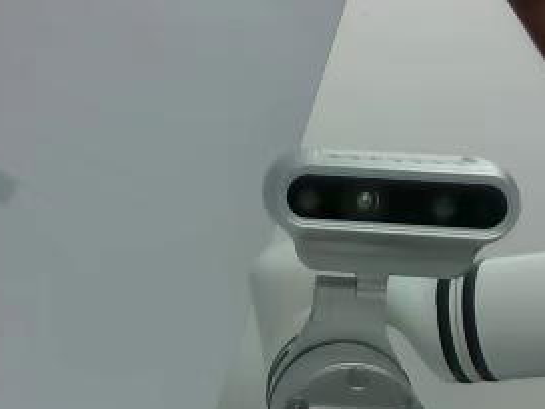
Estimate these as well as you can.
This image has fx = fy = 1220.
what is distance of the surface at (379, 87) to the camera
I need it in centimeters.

Roughly 176.5 centimeters.

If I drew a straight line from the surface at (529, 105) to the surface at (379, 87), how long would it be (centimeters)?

About 20.7 centimeters, straight-line.

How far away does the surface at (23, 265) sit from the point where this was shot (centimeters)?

Looks like 87.5 centimeters.

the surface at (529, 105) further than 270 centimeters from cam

No.

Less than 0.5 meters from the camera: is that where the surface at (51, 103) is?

No.

